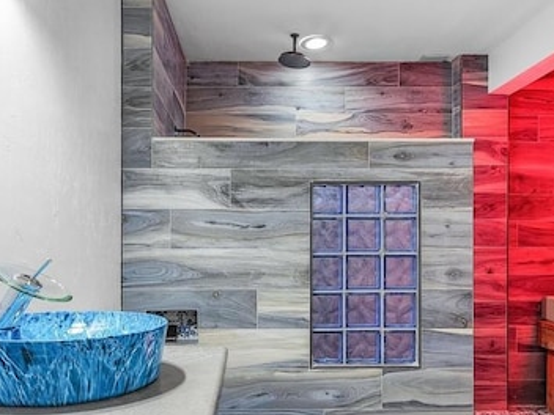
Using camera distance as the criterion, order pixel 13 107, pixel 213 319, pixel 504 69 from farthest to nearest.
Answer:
1. pixel 504 69
2. pixel 213 319
3. pixel 13 107

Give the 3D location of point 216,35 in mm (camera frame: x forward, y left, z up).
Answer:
(3566, 390, 1074)

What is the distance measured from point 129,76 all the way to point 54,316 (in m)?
1.57

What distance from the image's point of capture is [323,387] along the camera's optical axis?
8.54ft

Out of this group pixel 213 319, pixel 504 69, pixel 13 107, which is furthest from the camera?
pixel 504 69

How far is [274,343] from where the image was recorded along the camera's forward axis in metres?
2.59

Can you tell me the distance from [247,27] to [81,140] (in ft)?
5.93

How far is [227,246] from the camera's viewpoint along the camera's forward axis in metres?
2.59

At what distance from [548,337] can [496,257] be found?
25.3 inches

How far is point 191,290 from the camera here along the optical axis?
8.44ft

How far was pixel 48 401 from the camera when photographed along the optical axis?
914 millimetres

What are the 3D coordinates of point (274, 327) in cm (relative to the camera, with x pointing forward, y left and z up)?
(260, 1, -58)

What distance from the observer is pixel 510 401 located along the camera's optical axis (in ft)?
12.8

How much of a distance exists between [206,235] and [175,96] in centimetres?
120

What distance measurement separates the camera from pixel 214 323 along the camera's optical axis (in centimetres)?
257

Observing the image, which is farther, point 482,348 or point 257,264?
point 482,348

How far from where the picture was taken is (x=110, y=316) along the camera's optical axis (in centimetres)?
133

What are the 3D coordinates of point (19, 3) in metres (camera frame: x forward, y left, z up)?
(1.45, 0.67, 0.53)

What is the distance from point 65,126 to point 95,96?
379 mm

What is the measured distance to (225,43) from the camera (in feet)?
12.1

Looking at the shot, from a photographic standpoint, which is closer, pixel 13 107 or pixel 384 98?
pixel 13 107

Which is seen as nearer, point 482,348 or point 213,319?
point 213,319

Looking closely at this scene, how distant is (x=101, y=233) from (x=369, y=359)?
1.40m
